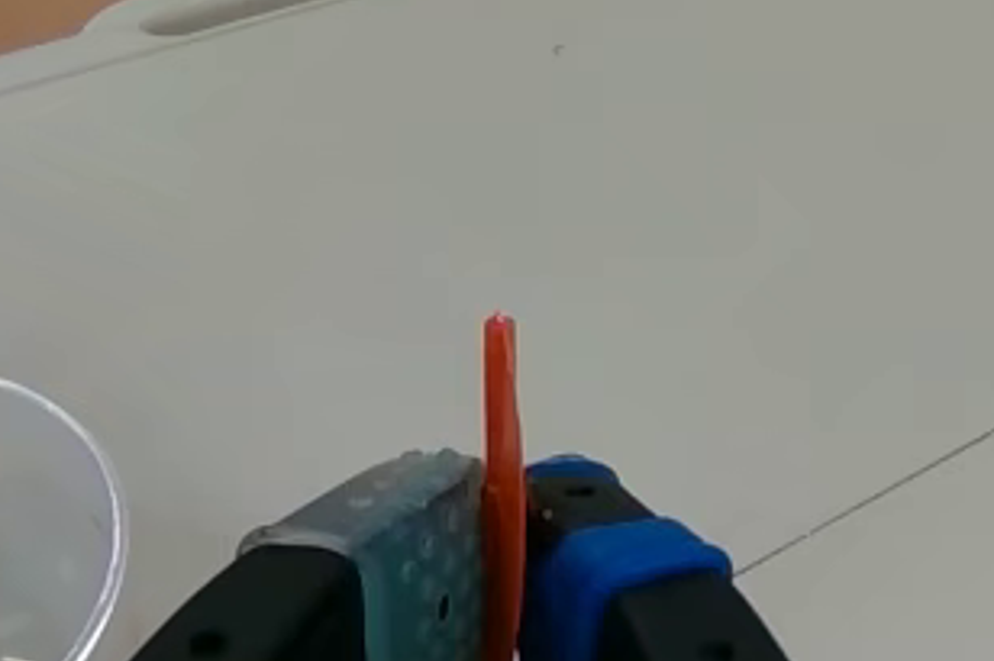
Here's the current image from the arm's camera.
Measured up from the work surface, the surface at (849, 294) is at 0.0 cm.
